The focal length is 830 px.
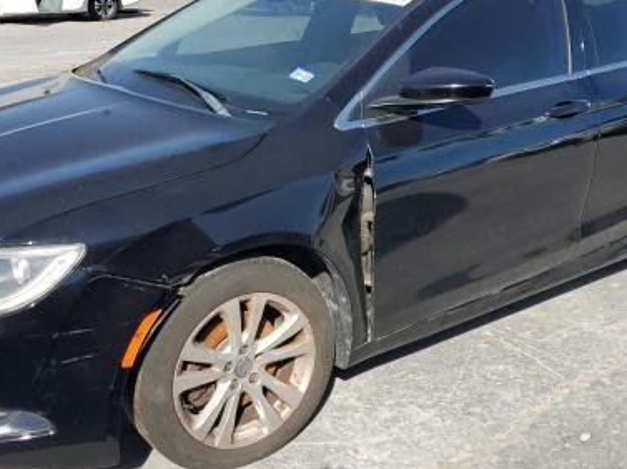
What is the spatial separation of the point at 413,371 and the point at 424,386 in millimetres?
122

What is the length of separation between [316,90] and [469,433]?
4.33ft

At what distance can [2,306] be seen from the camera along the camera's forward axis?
7.15ft

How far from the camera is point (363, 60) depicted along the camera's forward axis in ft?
9.55

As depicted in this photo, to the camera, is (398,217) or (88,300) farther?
(398,217)

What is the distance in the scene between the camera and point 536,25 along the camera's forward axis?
3406 mm

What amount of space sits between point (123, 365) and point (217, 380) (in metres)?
0.35

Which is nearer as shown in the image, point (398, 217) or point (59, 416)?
point (59, 416)

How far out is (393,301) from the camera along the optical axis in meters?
2.97

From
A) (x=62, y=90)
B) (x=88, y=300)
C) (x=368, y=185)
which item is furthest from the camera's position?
(x=62, y=90)

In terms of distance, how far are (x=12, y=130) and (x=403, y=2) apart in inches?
59.9

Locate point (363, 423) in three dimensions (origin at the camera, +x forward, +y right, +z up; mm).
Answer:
(3001, 177, -674)

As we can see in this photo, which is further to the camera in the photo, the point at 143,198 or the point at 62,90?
the point at 62,90

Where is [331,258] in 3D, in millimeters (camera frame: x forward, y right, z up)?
(2724, 59, -78)

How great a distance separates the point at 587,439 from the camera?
2.97m

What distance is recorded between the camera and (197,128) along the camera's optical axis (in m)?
2.76

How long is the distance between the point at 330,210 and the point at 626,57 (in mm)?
1848

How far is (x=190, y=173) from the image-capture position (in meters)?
2.48

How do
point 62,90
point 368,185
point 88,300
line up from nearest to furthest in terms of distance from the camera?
1. point 88,300
2. point 368,185
3. point 62,90

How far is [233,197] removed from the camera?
2.48 m

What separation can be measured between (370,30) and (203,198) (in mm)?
1056

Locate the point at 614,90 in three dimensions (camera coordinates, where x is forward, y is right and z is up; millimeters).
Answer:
(3602, 1291, 619)

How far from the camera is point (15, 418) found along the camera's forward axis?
2.28m
